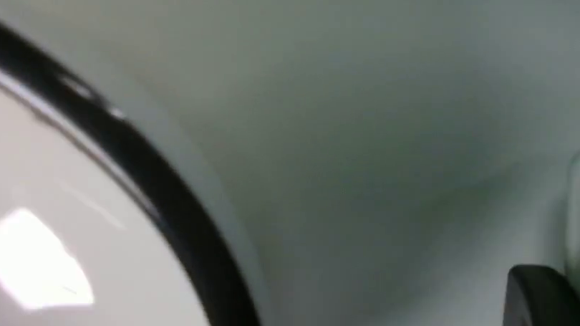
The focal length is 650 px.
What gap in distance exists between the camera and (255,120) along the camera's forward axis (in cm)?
13.0

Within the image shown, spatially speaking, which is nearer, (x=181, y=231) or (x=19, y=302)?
(x=181, y=231)

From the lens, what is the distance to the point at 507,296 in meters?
0.115

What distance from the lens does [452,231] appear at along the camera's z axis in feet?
0.445

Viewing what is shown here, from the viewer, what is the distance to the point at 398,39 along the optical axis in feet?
0.405

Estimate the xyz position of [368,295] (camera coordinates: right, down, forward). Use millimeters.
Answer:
(17, 29, 142)

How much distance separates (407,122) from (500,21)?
0.026 metres

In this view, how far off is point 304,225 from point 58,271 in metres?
0.048

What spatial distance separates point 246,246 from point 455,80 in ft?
0.181

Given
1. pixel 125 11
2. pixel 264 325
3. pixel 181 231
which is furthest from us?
pixel 264 325

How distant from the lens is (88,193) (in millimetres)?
114

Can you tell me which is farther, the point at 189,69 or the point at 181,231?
the point at 189,69

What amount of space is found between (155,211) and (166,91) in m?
0.049

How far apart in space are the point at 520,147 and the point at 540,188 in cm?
1.0

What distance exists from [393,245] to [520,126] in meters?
0.036

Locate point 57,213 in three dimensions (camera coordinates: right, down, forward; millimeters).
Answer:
(-40, 9, 116)

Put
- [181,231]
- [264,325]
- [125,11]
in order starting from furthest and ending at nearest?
[264,325]
[125,11]
[181,231]

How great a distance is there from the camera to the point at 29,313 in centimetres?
12.6

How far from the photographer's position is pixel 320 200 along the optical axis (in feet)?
0.444

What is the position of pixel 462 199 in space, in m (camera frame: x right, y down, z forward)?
(0.036, 0.008, 0.133)

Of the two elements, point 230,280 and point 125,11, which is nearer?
point 230,280

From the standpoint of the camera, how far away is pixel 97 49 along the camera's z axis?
0.394ft

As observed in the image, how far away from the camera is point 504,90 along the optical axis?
4.96 inches
